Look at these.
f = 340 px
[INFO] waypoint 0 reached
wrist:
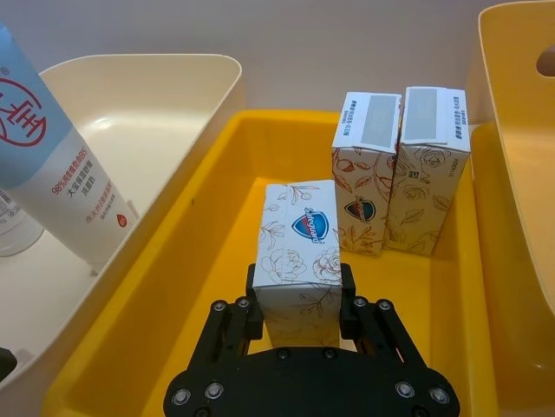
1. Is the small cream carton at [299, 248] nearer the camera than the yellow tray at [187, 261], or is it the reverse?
small cream carton
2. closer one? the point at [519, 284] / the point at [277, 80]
point at [519, 284]
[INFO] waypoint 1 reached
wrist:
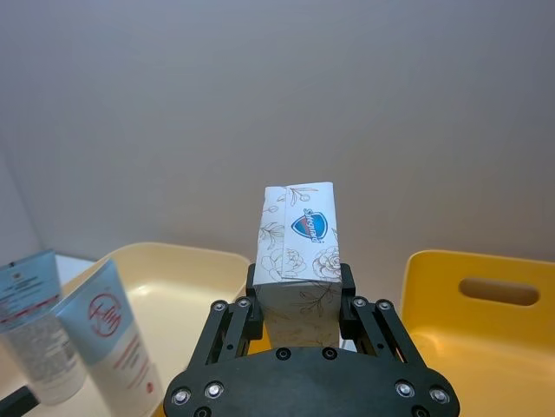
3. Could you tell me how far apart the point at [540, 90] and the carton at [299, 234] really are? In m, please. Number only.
0.308
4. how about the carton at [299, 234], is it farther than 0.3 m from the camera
no
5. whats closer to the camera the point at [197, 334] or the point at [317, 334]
point at [317, 334]
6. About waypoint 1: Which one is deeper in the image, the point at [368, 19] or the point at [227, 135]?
point at [227, 135]
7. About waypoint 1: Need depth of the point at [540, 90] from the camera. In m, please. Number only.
0.313
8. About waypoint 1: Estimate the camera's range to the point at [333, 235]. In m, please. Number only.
0.150
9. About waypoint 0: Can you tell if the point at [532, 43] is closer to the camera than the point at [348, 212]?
no
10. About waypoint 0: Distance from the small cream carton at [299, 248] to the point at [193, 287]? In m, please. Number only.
0.119
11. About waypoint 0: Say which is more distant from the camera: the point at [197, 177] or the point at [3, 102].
point at [197, 177]
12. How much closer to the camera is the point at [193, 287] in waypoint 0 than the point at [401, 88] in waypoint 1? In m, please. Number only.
0.115
